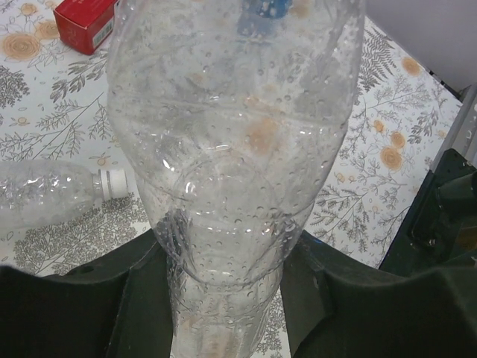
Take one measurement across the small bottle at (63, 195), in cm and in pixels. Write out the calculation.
True size ≈ 5.8 cm
Endpoints: (63, 161), (63, 221)
Apparent size = 221 - 161 = 60 px
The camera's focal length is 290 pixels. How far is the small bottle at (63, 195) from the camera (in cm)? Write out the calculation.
Depth = focal length * true size / apparent size = 290 * 5.8 / 60 = 28.0 cm
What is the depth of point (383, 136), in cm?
46.6
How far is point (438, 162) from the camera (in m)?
0.479
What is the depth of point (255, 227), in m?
0.065
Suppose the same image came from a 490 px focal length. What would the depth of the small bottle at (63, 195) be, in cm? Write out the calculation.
Depth = focal length * true size / apparent size = 490 * 5.8 / 60 = 47.4 cm
